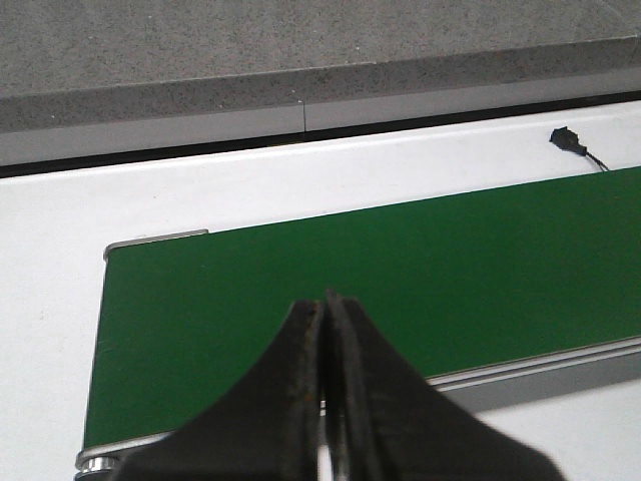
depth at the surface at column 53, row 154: 54.2 cm.
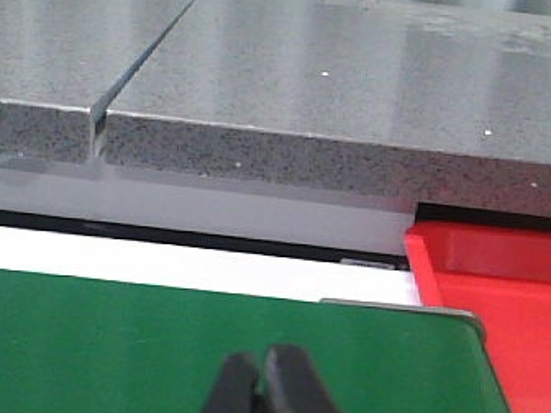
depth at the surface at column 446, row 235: 55.7 cm.
